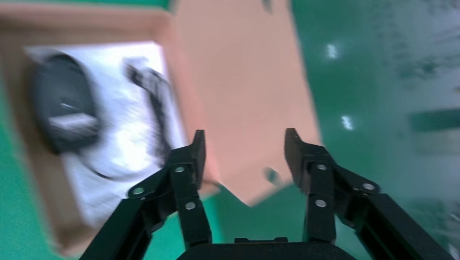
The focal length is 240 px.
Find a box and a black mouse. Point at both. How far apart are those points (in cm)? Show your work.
Box: at (227, 40), depth ≈ 32.4 cm
Black mouse: at (64, 108), depth ≈ 25.4 cm
Gap in the image plane ≈ 20.1 cm
Depth gap = 32.4 - 25.4 = 7.0 cm
Total distance = √(gap in the image plane² + depth gap²) = √(20.1² + 7.0²) = 21.3 cm
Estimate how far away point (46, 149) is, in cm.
24.9
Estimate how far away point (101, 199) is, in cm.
27.0
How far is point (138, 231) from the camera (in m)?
0.089
